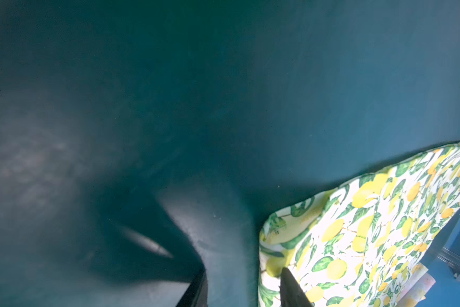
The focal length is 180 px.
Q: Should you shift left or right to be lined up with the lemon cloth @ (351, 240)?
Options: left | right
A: right
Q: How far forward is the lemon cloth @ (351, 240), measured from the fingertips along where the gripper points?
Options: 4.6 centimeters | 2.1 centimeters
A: 4.6 centimeters
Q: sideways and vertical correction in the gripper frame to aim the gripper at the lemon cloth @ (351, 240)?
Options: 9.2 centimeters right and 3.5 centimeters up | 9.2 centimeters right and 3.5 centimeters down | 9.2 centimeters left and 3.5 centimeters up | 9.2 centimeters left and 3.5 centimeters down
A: 9.2 centimeters right and 3.5 centimeters down
